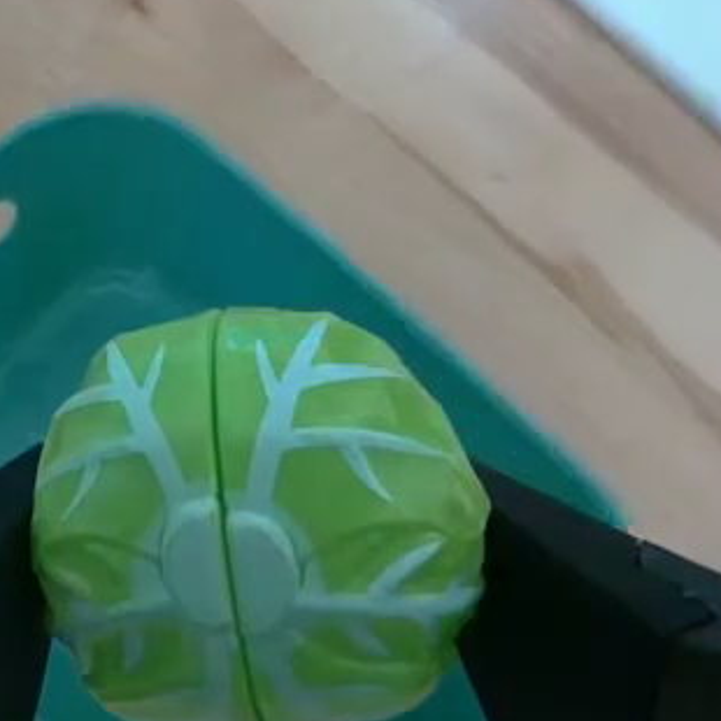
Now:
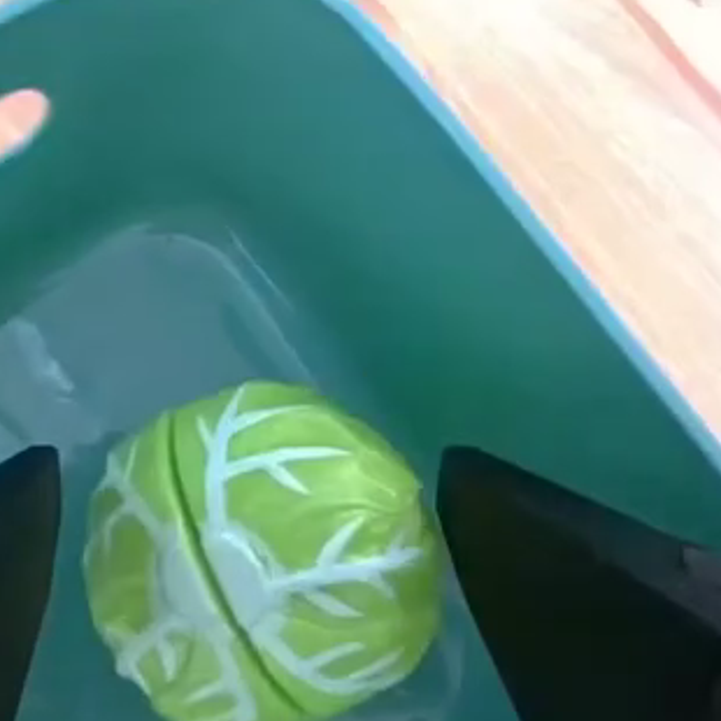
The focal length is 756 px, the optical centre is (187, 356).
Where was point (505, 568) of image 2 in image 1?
on the gripper
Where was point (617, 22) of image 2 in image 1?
[439, 200]
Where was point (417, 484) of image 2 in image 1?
moved
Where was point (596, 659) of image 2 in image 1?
on the gripper
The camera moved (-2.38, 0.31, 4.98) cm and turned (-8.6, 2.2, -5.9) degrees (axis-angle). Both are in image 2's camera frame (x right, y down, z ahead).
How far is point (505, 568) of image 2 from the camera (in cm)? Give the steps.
Match in image 1: it moves with the camera, so can't triangulate
Depth by eye ≈ 8.9 cm
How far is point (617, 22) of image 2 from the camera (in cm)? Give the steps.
Match in image 1: (439, 200)
Lens distortion: small
With the camera's turn undone = (439, 200) rotated by (8.6, -2.2, 5.9) degrees = (438, 107)
Parallax in x = 438 - 617 = -179 px
Pixels from centre = 438 - 187 = 251 px
Depth = (focal length × move right - pixels from centre × move ahead) / parallax = (756 × (-2.38) - 251 × 4.98) / (-179) = (-1799.28 - 1249.98) / (-179) = -3049.26 / (-179) = 17.0 cm
